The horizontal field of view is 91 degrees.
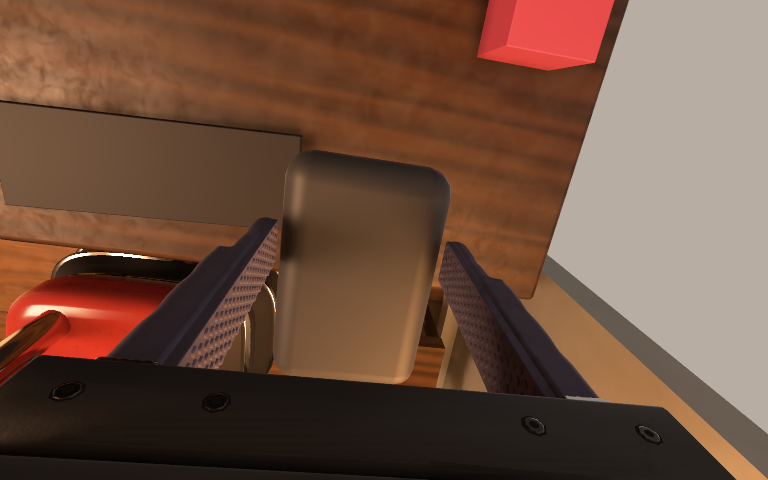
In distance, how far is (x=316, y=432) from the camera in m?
0.064

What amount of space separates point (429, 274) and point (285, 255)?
8.0 centimetres

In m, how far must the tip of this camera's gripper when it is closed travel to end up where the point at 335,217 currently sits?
0.025

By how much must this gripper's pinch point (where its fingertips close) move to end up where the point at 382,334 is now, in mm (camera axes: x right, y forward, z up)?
(11, 12, -49)

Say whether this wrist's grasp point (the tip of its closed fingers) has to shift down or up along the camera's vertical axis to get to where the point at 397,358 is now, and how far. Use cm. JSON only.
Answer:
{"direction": "down", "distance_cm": 6.5}

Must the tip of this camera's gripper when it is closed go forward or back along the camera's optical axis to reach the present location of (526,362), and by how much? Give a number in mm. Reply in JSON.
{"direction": "back", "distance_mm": 96}

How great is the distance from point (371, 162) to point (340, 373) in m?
0.126

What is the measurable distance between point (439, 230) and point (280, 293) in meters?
0.095

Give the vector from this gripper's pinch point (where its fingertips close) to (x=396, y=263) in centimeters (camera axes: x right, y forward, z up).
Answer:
(1.9, -0.3, -0.7)

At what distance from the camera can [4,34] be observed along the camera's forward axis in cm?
54.8

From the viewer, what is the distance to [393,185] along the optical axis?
19.2cm

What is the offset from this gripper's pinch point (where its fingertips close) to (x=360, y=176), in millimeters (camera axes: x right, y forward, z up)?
(1, -18, 38)

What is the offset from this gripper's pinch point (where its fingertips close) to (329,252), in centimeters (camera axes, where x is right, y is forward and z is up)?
(-1.6, -0.7, -0.1)

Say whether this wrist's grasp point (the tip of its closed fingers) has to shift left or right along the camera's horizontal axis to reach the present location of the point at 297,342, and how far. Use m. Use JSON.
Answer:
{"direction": "left", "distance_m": 0.037}

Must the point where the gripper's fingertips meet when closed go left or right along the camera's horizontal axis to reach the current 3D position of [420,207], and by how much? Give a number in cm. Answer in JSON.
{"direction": "right", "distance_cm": 3.1}

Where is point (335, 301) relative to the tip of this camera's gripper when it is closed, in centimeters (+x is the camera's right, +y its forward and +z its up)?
(-1.5, 0.3, -2.8)

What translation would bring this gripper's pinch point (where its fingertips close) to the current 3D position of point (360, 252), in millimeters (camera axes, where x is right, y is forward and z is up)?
(0, -6, -1)

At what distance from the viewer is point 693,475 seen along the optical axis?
0.221ft

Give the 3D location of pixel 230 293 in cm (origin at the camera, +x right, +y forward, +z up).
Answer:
(-5.1, 12.6, -1.8)

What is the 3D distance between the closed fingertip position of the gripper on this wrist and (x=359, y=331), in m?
0.048
